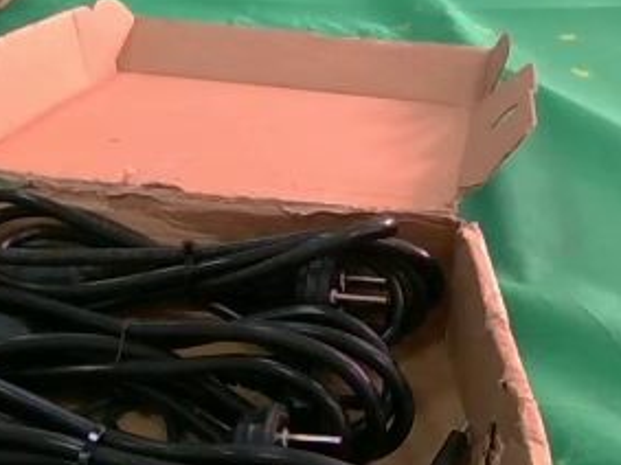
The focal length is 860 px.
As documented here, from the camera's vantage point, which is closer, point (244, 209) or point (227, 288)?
point (227, 288)

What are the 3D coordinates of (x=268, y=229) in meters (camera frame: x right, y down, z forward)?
(-0.017, -0.002, 0.359)

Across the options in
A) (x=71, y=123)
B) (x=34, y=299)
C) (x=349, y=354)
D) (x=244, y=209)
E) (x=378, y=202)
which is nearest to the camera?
(x=349, y=354)

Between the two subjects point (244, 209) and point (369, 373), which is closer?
point (369, 373)

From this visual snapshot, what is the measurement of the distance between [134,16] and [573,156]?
0.289 metres

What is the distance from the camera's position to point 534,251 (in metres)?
0.395

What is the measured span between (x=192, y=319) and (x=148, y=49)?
27.0cm

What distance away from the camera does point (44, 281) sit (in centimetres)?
33.6

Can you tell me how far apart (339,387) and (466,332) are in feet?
0.175

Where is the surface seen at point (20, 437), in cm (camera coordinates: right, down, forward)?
(-9.1, 6.4, 27.5)

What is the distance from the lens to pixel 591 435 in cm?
31.3

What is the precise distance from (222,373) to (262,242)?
0.053 meters

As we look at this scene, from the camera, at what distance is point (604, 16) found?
0.610 m

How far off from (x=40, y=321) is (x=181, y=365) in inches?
2.43

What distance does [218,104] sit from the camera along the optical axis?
1.608 feet

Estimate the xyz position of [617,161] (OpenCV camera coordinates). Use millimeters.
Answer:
(163, -38, 455)

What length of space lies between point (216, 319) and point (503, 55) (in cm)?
26.0

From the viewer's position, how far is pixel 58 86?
47.0 centimetres

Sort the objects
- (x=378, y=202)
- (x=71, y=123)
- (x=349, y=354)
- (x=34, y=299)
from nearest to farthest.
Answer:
(x=349, y=354), (x=34, y=299), (x=378, y=202), (x=71, y=123)

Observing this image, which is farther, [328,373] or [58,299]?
[58,299]

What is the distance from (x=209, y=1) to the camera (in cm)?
62.5

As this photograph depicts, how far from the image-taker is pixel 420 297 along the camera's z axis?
335mm

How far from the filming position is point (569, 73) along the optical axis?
0.539 metres
